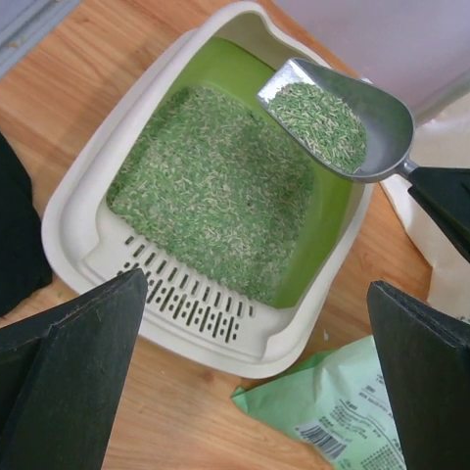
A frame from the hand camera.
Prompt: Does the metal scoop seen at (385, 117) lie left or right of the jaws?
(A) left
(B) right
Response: (B) right

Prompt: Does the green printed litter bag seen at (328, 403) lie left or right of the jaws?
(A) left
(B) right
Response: (B) right

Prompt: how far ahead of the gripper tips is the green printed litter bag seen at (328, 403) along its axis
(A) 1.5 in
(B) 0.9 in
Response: (A) 1.5 in

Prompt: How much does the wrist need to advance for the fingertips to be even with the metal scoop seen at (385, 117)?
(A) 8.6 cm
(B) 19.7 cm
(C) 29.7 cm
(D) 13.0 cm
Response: (B) 19.7 cm

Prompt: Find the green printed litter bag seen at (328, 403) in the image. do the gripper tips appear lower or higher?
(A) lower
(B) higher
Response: (B) higher

